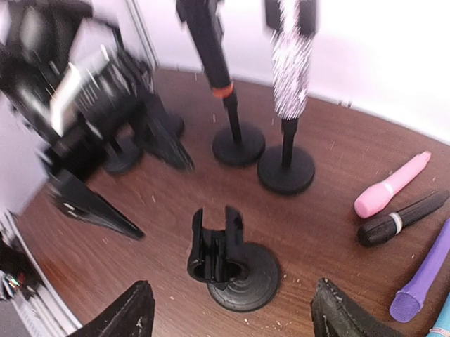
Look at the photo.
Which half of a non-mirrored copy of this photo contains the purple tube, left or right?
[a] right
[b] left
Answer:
a
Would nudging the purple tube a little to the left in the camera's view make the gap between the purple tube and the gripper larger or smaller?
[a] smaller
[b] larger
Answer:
a
